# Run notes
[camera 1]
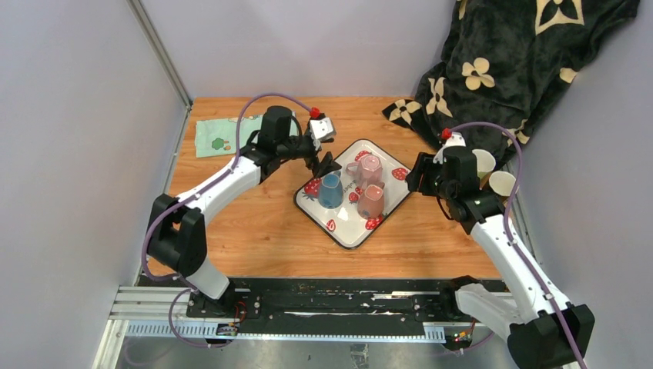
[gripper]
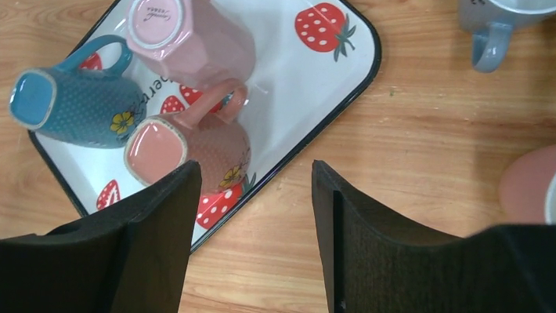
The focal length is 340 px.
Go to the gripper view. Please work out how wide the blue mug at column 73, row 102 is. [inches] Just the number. 4.4
